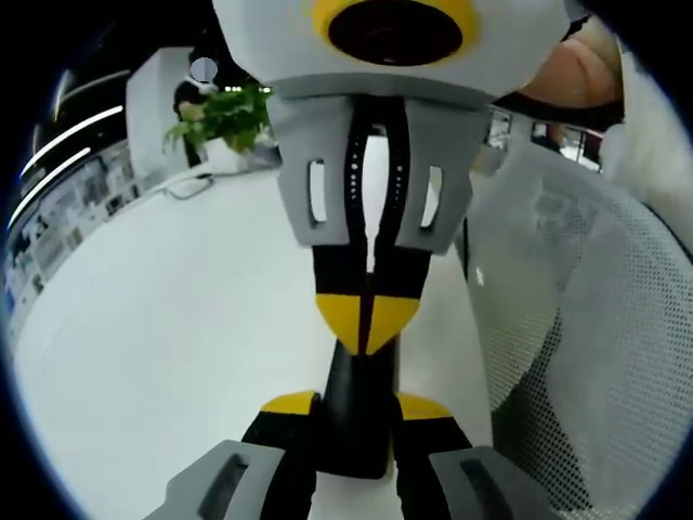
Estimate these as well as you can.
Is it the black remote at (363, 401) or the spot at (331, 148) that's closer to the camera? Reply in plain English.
In the depth comparison of the black remote at (363, 401) and the spot at (331, 148), the closer one is the spot at (331, 148).
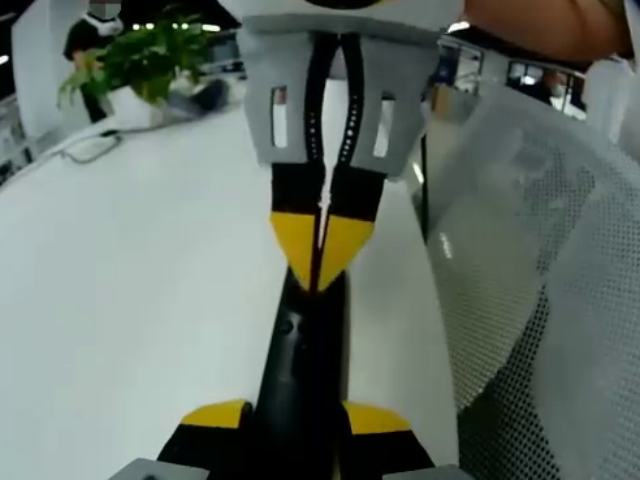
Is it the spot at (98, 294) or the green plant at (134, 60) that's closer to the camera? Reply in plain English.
In the depth comparison of the spot at (98, 294) and the green plant at (134, 60), the closer one is the spot at (98, 294).
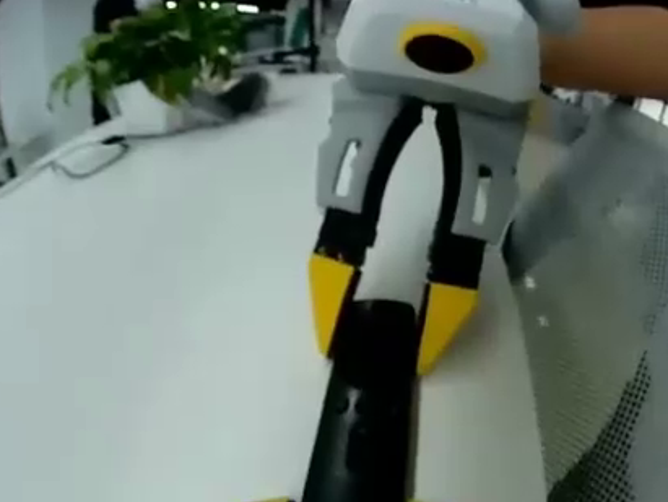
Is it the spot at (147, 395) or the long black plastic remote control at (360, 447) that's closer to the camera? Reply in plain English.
In the depth comparison of the spot at (147, 395) and the long black plastic remote control at (360, 447), the closer one is the long black plastic remote control at (360, 447).
